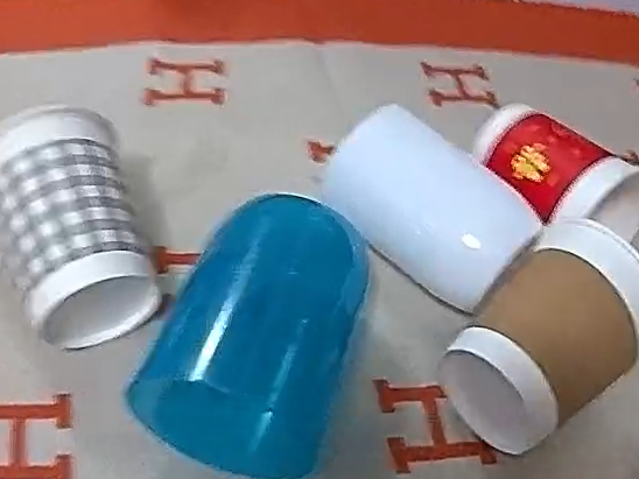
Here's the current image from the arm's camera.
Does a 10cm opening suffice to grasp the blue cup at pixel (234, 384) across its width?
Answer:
yes
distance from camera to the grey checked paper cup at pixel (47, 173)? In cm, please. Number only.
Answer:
28.0
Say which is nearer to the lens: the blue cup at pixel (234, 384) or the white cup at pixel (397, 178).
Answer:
blue cup
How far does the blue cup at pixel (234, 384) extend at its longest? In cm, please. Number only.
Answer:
11.1
